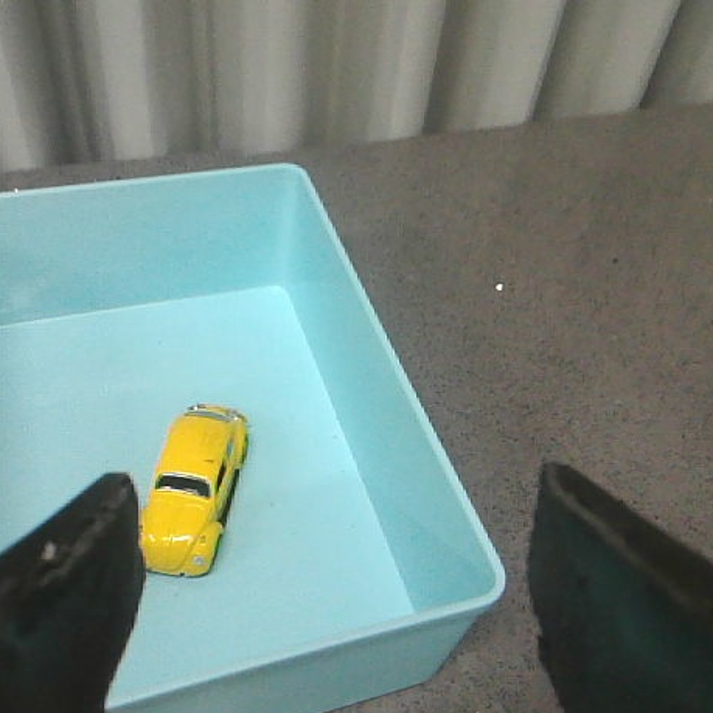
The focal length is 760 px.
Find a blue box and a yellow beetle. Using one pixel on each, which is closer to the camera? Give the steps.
Blue box: at (72, 314), depth ~ 53.1 cm
Yellow beetle: at (202, 457), depth ~ 41.9 cm
Comparison: 41.9 < 53.1
Closer: yellow beetle
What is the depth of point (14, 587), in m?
0.078
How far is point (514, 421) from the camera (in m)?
0.514
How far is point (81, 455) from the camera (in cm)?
45.3
